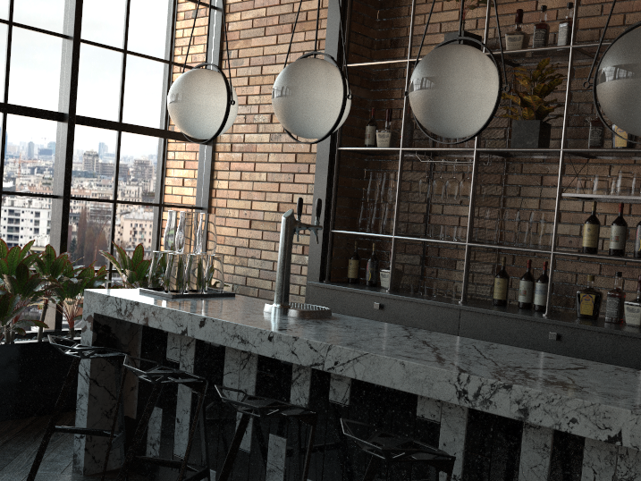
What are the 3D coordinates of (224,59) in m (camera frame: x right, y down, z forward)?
(-0.75, -1.42, 6.30)

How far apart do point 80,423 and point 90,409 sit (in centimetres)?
10

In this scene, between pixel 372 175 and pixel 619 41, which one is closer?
pixel 619 41

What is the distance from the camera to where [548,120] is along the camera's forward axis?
181 inches

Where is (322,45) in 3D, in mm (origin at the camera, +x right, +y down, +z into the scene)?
(15, -1365, 5577)

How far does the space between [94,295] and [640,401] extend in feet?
8.56

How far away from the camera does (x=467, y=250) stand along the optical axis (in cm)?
474

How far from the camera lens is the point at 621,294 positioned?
4.22 metres

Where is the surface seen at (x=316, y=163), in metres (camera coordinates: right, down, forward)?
(-0.02, -0.54, 5.56)

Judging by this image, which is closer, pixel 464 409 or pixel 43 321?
pixel 464 409

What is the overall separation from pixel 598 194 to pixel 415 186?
135 centimetres

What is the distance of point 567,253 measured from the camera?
4298 millimetres

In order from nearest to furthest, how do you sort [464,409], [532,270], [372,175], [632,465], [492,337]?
[632,465] < [464,409] < [492,337] < [532,270] < [372,175]

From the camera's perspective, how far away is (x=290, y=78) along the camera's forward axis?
327cm

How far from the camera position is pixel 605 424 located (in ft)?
6.94

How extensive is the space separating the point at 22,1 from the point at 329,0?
6.55ft

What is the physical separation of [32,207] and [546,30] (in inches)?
137

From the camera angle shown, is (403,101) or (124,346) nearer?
(124,346)

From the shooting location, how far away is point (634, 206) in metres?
4.42

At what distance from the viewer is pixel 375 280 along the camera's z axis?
5.39 meters

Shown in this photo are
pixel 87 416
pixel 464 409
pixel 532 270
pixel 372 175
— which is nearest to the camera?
pixel 464 409

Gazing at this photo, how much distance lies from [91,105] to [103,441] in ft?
8.55

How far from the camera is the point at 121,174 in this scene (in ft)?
19.2
